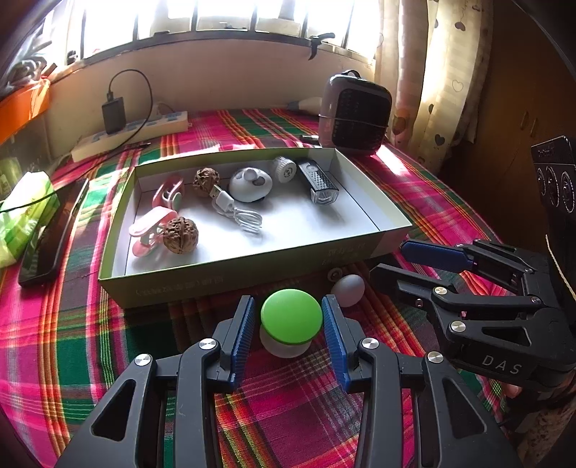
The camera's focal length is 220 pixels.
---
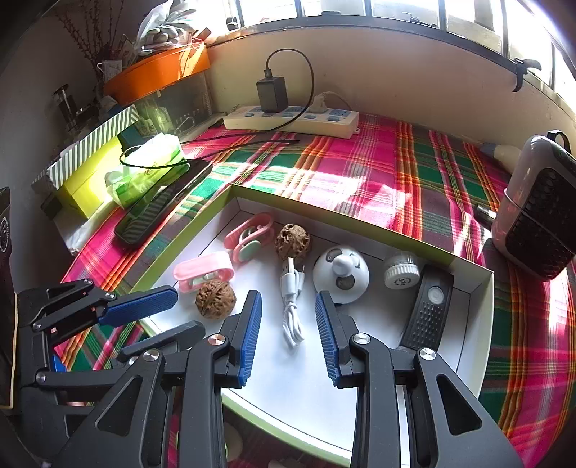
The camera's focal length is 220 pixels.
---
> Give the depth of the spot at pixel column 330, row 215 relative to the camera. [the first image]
about 21.8 centimetres
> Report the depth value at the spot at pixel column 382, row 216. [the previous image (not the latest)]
about 20.6 centimetres
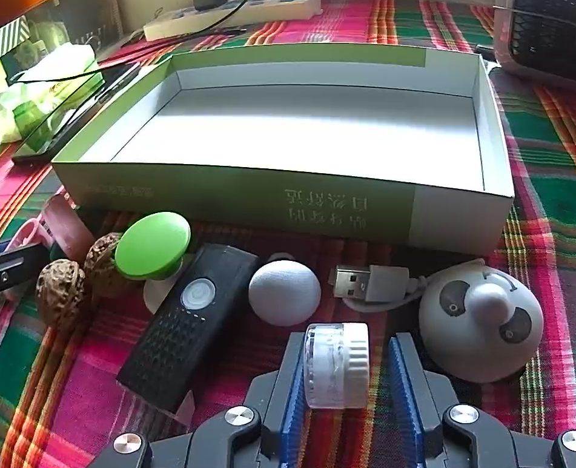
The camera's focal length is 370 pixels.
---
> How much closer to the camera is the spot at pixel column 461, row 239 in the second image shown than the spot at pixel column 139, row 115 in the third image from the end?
18.6 centimetres
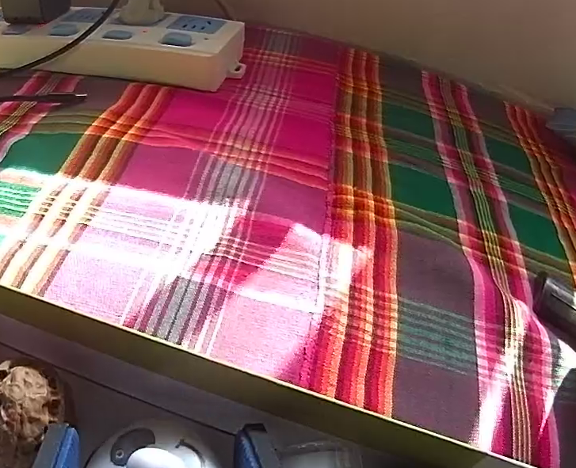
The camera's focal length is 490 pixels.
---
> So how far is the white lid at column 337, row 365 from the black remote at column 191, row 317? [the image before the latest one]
about 5.2 centimetres
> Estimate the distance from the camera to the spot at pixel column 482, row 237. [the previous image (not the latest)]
about 13.4 centimetres
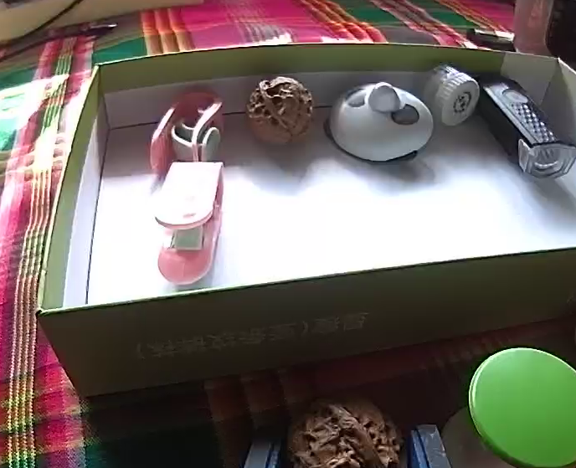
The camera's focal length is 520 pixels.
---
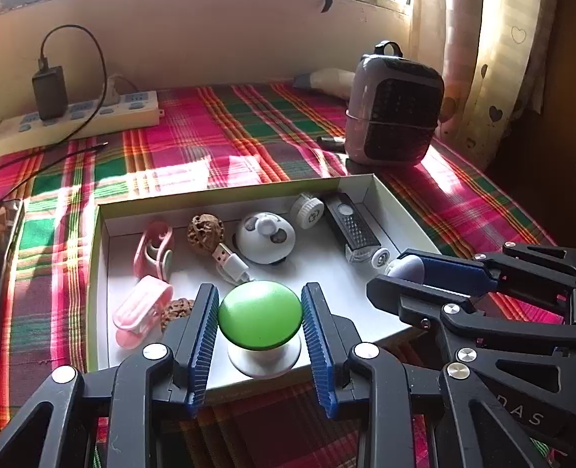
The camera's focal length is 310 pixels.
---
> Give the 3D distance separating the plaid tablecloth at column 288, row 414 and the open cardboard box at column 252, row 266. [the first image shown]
about 9.2 centimetres
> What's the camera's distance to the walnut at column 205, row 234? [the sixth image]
about 20.8 centimetres
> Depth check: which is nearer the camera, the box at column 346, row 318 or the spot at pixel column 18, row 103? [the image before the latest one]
the box at column 346, row 318
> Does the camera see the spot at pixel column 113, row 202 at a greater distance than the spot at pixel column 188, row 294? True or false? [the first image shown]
true
